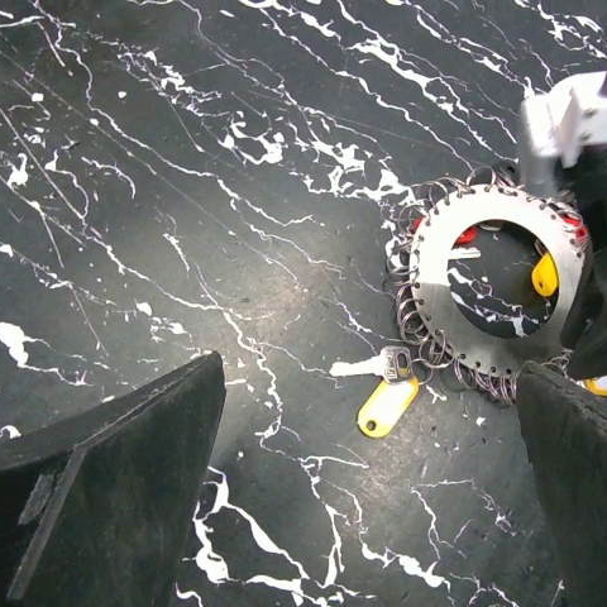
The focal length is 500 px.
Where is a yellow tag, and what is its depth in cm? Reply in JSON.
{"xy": [392, 398], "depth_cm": 30.9}
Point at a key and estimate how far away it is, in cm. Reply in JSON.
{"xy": [392, 363], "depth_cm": 31.5}
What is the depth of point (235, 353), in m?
0.295
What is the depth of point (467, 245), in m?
0.356
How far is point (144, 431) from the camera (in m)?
0.098
